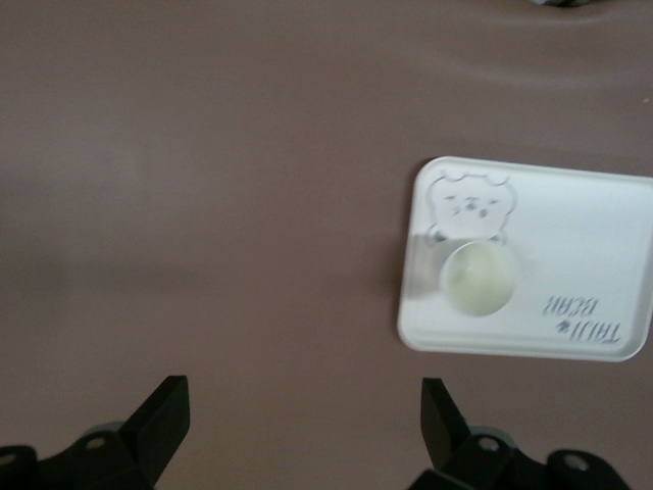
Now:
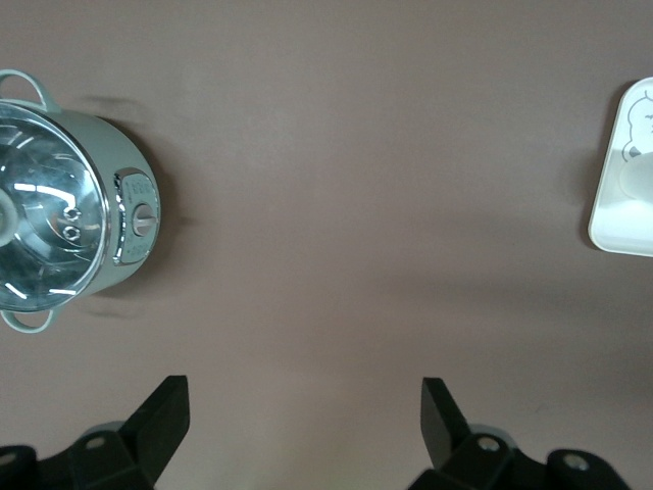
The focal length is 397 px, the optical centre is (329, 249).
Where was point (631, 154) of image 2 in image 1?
[436, 239]
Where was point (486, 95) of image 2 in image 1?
[266, 172]
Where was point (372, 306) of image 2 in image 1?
hidden
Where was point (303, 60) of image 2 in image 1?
[35, 130]
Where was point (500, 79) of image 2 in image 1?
[281, 154]
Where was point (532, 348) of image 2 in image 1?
[351, 460]
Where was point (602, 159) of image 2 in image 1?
[404, 243]
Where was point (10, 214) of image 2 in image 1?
out of view
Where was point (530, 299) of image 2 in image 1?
[343, 405]
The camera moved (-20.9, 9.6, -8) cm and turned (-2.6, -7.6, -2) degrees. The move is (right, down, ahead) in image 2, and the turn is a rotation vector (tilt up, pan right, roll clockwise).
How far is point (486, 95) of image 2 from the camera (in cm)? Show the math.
Match in image 1: (266, 172)
Lens distortion: small
Corrected for the turn = (266, 172) rotated by (2.6, 7.6, 2) degrees = (322, 153)
Shift in x = 322 - 486 = -164 px
Pixels from centre = 322 - 329 = -7 px
Depth = (focal length * move right - pixels from centre * move ahead) / shift = (397 * (-20.9) - (-7) * (-8)) / (-164) = (-8297.3 - 56) / (-164) = -8353.3 / (-164) = 50.9 cm
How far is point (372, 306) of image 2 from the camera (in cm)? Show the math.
Match in image 1: hidden, so can't triangulate
Estimated depth ≈ 57.5 cm
